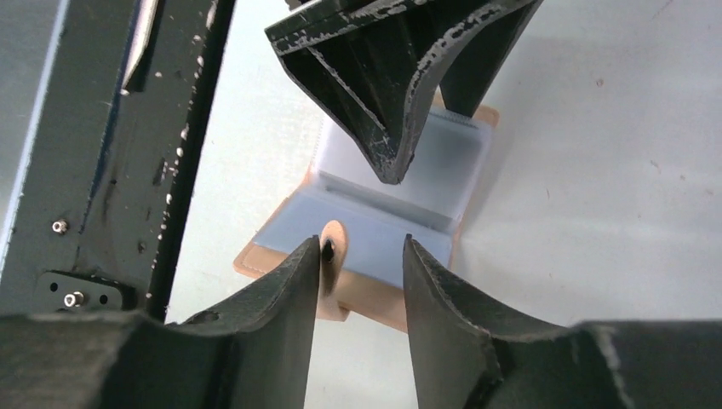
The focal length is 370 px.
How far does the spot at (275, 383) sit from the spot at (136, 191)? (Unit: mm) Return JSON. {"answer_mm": 239}
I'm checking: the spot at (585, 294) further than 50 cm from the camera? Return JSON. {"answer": false}
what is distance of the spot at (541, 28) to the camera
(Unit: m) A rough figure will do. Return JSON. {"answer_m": 0.23}
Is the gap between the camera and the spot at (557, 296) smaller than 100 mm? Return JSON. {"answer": false}
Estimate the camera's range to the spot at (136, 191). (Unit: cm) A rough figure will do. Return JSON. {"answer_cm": 26}
